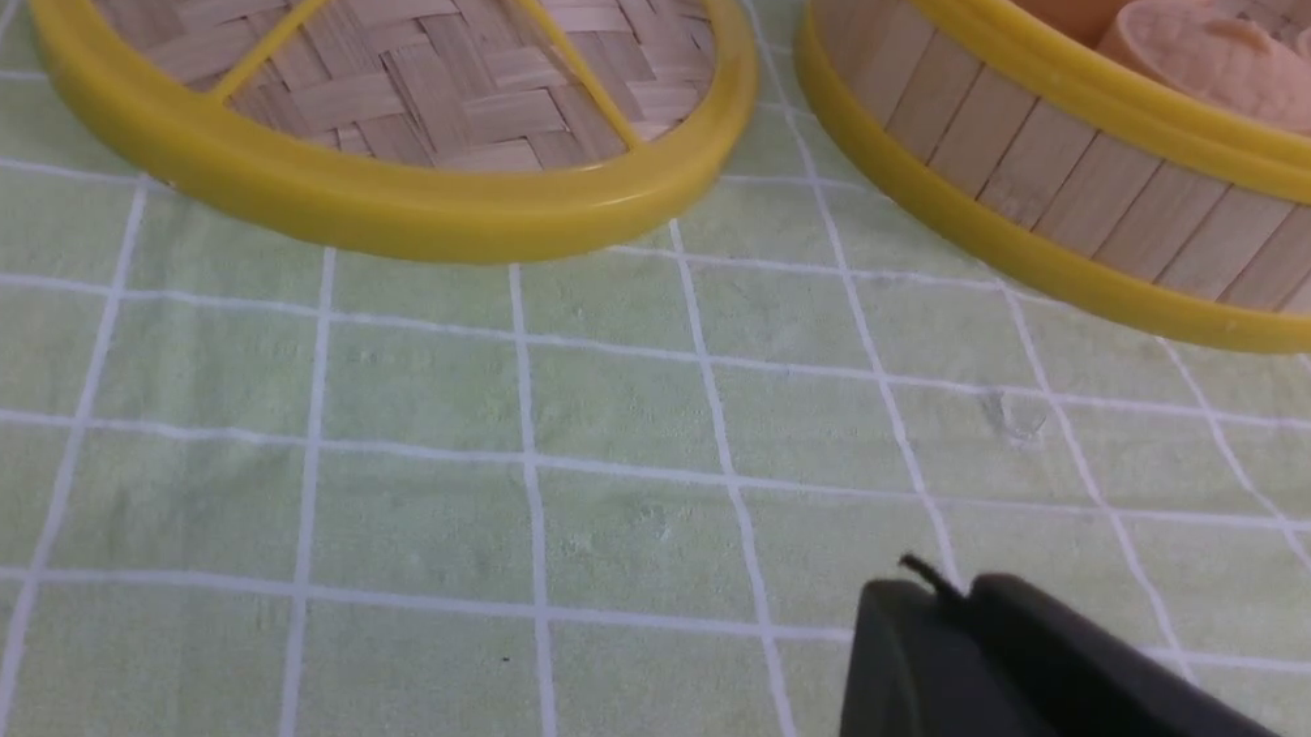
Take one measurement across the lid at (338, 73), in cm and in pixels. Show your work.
True size ≈ 20.3 cm
Edge pixels: (52, 73), (755, 73)
Size in pixels = 755 − 52 = 703 px
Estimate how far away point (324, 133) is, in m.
0.287
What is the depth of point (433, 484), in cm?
24.5
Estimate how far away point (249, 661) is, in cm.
20.9
